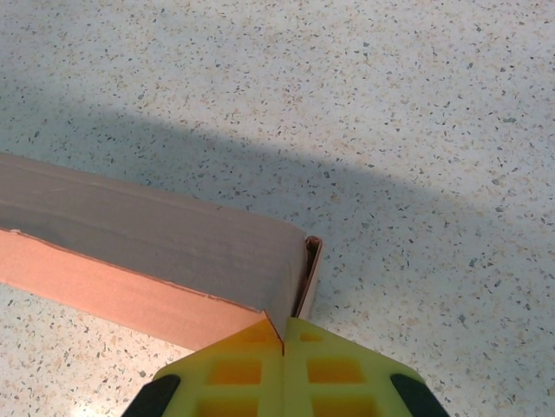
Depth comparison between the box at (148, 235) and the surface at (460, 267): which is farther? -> That would be the surface at (460, 267).
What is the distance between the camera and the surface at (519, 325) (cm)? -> 17.8 centimetres.
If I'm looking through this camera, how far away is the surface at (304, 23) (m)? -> Its depth is about 0.257 metres.
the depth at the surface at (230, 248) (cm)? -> About 9.8 centimetres from the camera.
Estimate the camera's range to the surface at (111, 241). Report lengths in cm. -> The depth is 10.0 centimetres.
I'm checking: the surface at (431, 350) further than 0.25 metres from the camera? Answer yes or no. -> no
